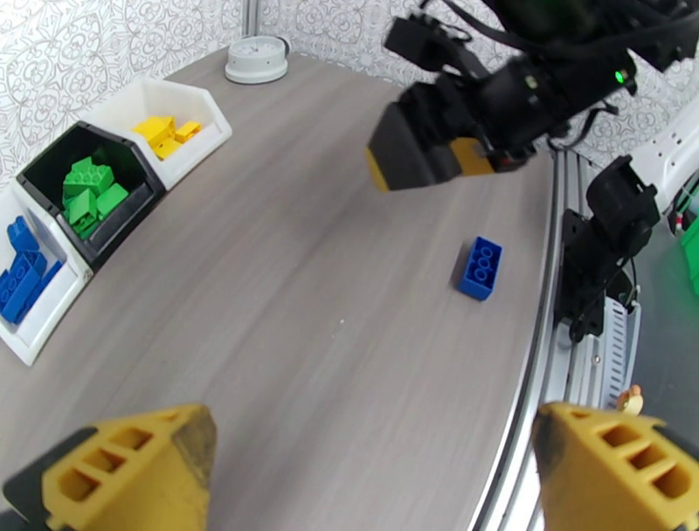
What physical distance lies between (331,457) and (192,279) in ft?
0.662

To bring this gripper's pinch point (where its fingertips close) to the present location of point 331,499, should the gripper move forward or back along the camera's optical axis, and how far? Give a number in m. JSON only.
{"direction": "forward", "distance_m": 0.130}

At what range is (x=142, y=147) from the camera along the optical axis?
312mm

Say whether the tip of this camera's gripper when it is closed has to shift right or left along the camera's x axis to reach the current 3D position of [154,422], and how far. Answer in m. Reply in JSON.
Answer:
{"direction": "left", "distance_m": 0.055}

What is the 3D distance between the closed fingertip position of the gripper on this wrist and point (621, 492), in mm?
67

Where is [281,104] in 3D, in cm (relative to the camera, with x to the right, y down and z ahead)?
(-13.1, -22.9, 51.6)

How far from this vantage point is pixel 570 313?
1.145ft

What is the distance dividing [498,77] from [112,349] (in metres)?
0.376

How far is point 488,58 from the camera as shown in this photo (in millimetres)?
571

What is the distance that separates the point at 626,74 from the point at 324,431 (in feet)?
1.063

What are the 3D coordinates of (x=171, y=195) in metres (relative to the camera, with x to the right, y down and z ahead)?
(-0.225, -0.067, 0.370)

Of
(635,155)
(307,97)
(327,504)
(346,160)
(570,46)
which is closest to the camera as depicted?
(570,46)

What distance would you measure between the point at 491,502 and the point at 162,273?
1.183ft

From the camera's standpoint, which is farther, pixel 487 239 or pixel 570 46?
pixel 487 239

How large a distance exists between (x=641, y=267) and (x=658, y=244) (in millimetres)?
110

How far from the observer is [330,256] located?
0.356m

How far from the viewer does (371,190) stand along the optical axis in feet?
1.388

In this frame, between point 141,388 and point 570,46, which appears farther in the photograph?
point 141,388

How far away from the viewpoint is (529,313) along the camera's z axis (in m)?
0.352

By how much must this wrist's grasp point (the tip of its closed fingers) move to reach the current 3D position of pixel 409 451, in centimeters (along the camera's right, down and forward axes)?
(3.1, 10.7, 16.2)

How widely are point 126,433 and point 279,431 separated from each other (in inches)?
7.99

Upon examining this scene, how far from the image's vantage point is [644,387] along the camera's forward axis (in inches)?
12.04

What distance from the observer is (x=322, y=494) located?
0.221 m

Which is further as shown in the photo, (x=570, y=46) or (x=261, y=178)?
(x=261, y=178)

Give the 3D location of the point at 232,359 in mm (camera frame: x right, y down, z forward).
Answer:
(-110, 87, 275)

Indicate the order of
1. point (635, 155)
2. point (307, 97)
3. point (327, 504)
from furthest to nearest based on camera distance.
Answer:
point (307, 97), point (635, 155), point (327, 504)

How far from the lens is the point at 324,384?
0.278 meters
